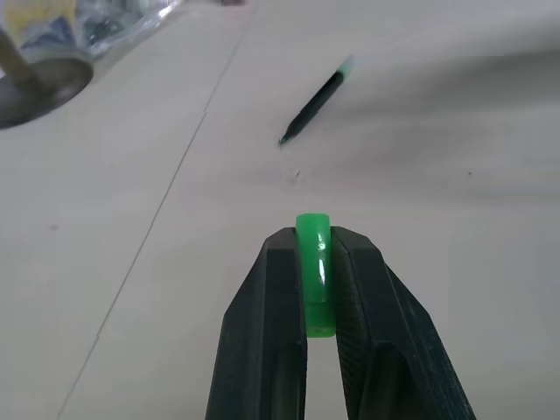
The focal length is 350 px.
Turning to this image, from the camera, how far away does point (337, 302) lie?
8.1 cm

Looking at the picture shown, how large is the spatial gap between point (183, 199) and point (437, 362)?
242mm

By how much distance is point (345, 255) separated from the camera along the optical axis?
77mm

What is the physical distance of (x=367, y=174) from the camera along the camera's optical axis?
0.803 feet

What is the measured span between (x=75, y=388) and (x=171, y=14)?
62.6 centimetres

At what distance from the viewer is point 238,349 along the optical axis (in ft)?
0.200

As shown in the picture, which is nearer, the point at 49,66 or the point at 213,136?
the point at 213,136

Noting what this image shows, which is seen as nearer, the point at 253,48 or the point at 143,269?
the point at 143,269

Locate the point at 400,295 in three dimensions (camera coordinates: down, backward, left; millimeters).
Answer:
(17, -69, -24)

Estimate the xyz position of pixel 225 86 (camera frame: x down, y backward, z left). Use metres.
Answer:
(-0.141, -0.381, 0.061)

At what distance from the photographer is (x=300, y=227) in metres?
0.093

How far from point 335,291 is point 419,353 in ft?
0.088

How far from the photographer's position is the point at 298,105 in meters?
0.320

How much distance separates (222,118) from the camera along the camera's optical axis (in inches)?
13.30

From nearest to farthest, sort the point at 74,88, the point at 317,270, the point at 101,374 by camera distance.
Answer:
the point at 317,270 < the point at 101,374 < the point at 74,88

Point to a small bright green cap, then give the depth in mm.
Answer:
[315, 263], 88 mm

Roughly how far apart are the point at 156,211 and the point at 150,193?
0.076ft

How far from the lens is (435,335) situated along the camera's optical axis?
6.3 centimetres
